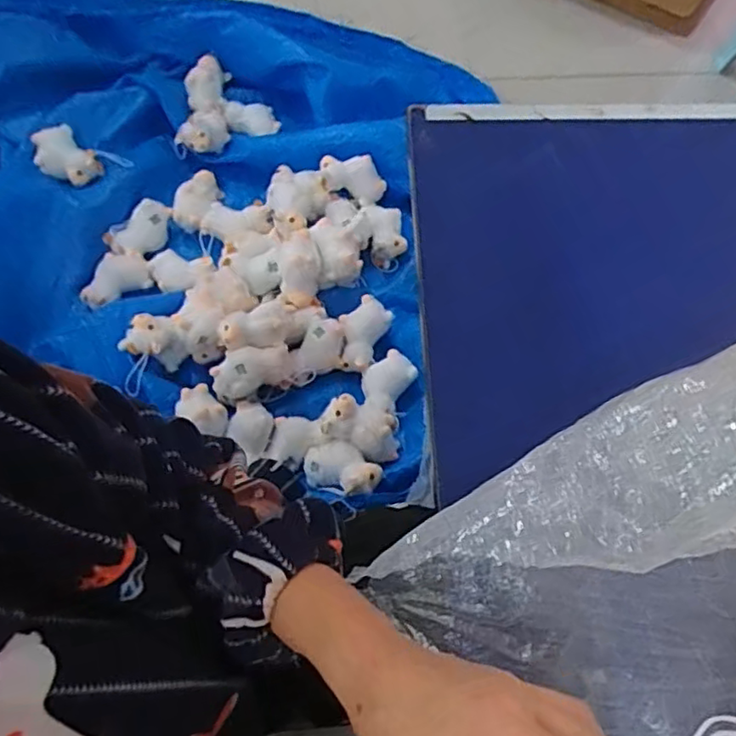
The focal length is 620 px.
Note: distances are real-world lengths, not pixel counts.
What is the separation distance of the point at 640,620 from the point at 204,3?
1146mm

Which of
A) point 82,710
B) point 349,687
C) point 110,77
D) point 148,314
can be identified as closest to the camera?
point 82,710

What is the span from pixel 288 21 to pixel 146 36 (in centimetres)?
24.7

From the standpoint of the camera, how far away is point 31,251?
98.1 centimetres

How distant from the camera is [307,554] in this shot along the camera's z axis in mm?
345

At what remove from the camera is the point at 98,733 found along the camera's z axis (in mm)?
244

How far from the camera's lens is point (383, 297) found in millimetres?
1039

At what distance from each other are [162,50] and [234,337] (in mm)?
575

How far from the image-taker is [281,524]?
0.340m

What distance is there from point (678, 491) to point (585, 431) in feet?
0.182

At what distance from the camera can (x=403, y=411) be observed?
95.3cm

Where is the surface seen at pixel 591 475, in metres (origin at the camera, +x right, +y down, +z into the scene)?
(0.118, 0.057, 0.325)

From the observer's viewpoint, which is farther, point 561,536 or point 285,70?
point 285,70

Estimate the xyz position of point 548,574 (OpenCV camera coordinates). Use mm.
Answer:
(103, 117, 352)

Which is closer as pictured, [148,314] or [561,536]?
[561,536]

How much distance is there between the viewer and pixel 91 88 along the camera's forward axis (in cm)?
102.2

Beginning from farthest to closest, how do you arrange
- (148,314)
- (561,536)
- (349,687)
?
1. (148,314)
2. (561,536)
3. (349,687)

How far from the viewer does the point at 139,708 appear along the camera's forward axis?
0.873 ft

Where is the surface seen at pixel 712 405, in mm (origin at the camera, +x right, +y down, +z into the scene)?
(172, 19, 308)

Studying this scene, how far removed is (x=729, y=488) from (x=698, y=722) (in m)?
0.144

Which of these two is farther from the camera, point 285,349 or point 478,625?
point 285,349

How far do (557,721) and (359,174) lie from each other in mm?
964

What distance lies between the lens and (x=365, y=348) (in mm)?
970
